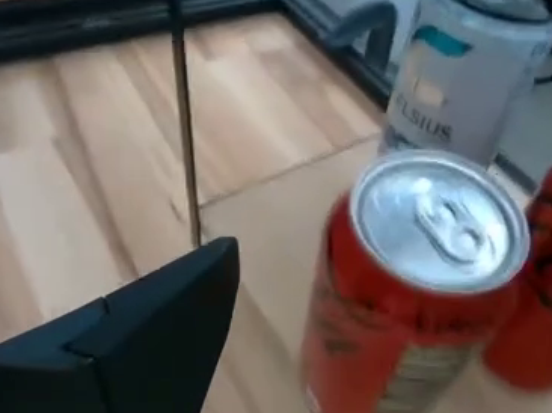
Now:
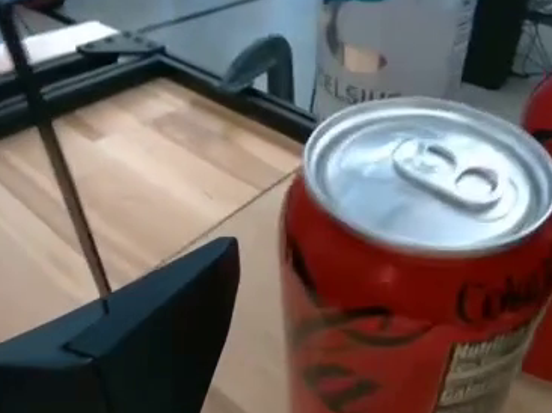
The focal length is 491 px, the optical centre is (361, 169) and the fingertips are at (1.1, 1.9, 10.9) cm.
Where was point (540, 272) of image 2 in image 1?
[486, 315]
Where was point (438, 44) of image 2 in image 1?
[493, 101]
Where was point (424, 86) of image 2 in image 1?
[477, 127]
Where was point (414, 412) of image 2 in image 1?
[377, 373]
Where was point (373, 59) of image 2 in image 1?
[438, 97]
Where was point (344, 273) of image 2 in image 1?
[352, 271]
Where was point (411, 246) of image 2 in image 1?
[399, 272]
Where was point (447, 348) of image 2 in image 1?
[404, 343]
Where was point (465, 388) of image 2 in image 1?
[414, 371]
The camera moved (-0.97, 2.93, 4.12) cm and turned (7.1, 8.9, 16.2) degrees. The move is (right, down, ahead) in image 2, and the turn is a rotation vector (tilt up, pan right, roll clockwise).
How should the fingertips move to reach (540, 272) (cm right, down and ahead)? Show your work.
Same point in image 1: (486, 315)
Lens distortion: small
Without the rotation = (486, 315) rotated by (-7.1, -8.9, -16.2) degrees = (456, 346)
Disparity in x = 456 - 540 = -84 px
Pixels from centre = 456 - 361 = 95 px
Depth = (focal length * move right - pixels from centre * move ahead) / disparity = (491 * (-0.97) - 95 * 4.12) / (-84) = (-476.27 - 391.4) / (-84) = -867.67 / (-84) = 10.3 cm
Right of the camera = (x - centre x) * depth / focal length = (540 - 361) * 10.3 / 491 = 3.8 cm
Down from the camera = (y - centre y) * depth / focal length = (272 - 169) * 10.3 / 491 = 2.2 cm
Offset = (right, down, depth) - fingertips = (3.8, 2.2, 10.3) - (1.1, 1.9, 10.9) = (2.7, 0.3, -0.6) cm
Between the fingers? maybe
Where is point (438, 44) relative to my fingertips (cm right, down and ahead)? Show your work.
Same point in image 1: (493, 101)
Lens distortion: small
Without the rotation = (493, 101) rotated by (-7.1, -8.9, -16.2) degrees = (399, 140)
Disparity in y = 140 - 44 = 96 px
Pixels from centre = 140 - 169 = -29 px
Depth = (focal length * move down - pixels from centre * move ahead) / disparity = (491 * 2.93 - (-29) * 4.12) / 96 = (1438.63 - (-119.48)) / 96 = 1558.11 / 96 = 16.2 cm
Right of the camera = (x - centre x) * depth / focal length = (438 - 361) * 16.2 / 491 = 2.5 cm
Down from the camera = (y - centre y) * depth / focal length = (44 - 169) * 16.2 / 491 = -4.1 cm
Offset = (right, down, depth) - fingertips = (2.5, -4.1, 16.2) - (1.1, 1.9, 10.9) = (1.4, -6.0, 5.3) cm
Between the fingers? no
